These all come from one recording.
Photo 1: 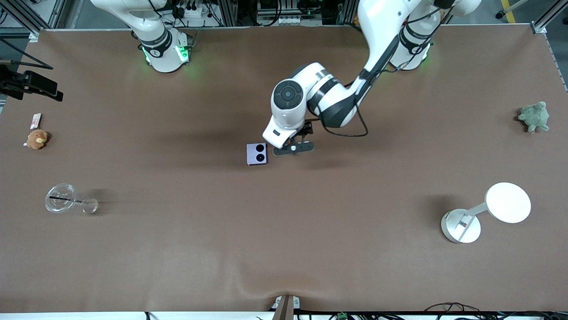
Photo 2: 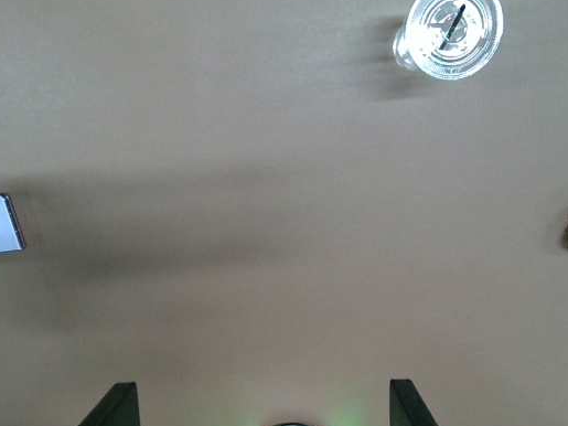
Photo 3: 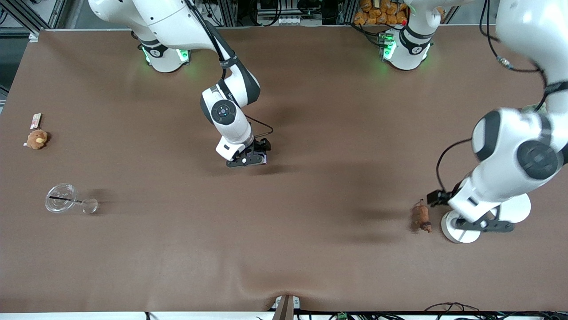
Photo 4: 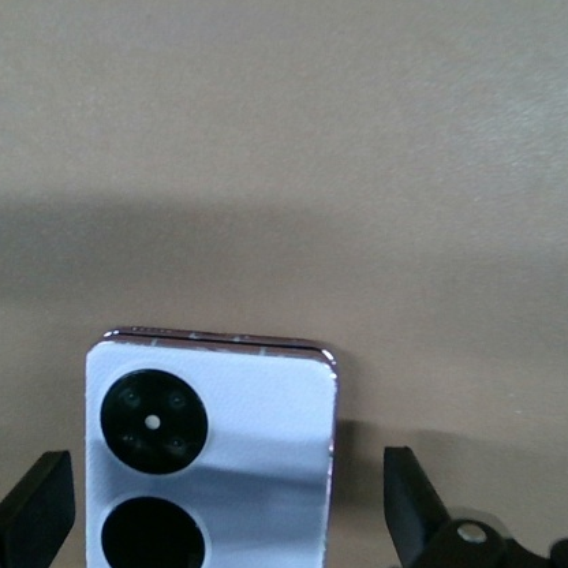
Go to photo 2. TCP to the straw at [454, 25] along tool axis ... 279 millimetres
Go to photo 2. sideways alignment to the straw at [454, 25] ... 173 millimetres right
